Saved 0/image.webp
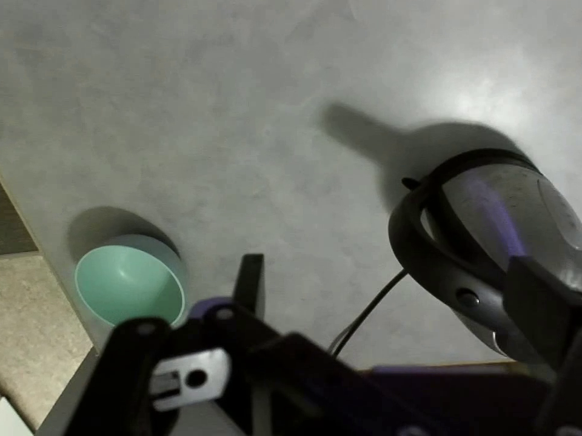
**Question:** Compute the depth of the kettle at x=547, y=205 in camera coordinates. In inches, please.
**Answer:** About 16.9 inches.

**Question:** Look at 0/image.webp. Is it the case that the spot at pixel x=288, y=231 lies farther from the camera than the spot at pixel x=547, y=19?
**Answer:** Yes.

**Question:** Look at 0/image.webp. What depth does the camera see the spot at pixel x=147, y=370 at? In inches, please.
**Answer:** About 3.7 inches.

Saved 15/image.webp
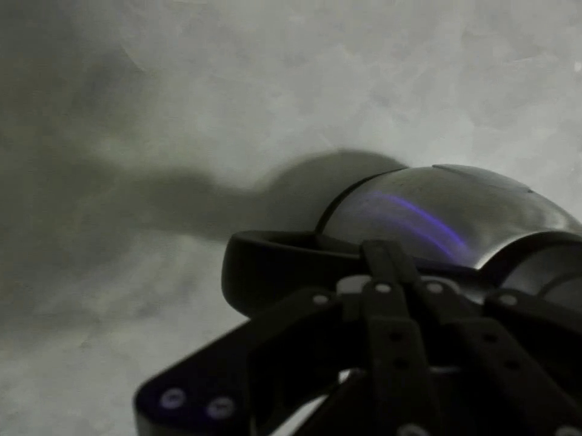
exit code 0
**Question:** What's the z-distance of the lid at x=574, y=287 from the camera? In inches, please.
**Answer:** About 7.8 inches.

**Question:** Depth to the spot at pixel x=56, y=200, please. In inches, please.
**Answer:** About 15.3 inches.

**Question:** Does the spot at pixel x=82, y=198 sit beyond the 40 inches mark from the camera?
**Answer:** No.

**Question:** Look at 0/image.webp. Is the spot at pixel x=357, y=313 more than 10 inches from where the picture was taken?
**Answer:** Yes.

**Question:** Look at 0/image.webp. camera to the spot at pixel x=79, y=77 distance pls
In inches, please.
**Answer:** About 21.3 inches.

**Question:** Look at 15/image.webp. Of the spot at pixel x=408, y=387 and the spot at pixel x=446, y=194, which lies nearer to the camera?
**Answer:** The spot at pixel x=408, y=387.

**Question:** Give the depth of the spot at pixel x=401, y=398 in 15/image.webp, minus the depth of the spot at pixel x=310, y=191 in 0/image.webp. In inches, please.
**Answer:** -19.8 inches.

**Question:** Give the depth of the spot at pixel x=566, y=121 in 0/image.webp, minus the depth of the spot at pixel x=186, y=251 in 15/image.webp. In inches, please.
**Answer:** 4.0 inches.

